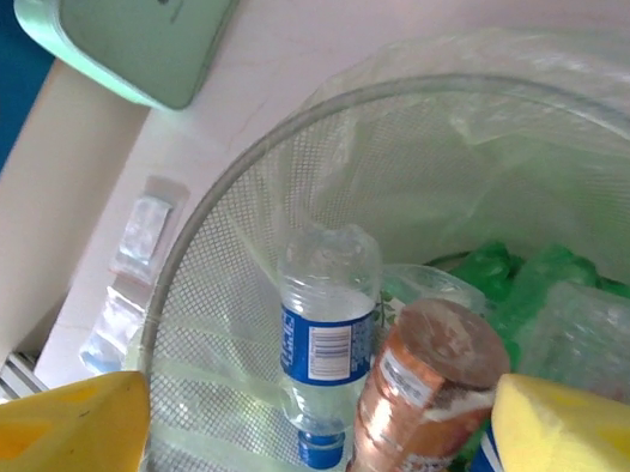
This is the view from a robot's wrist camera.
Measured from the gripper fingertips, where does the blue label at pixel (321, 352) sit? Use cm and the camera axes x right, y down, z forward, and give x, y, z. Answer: (0.2, 3.8, 17.5)
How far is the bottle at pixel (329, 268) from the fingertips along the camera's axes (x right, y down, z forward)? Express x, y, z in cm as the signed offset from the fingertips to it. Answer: (0.7, -1.0, 17.6)
